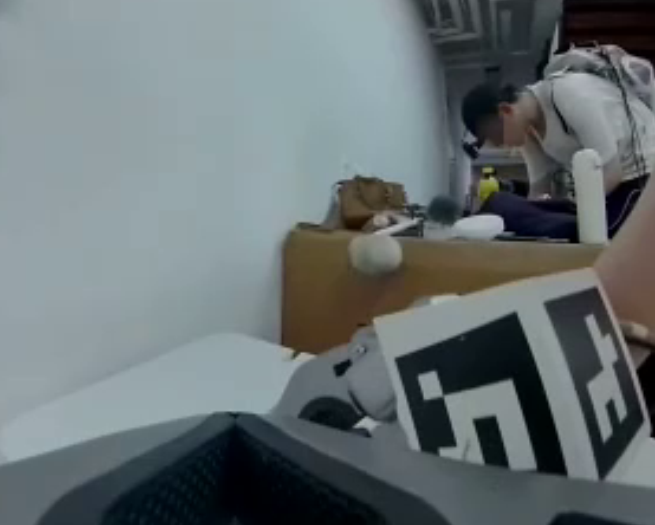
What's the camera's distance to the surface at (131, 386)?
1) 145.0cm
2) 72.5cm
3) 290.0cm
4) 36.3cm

4

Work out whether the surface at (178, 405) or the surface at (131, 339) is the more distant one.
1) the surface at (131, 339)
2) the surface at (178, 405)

1

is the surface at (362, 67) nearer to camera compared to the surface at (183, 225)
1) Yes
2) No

2

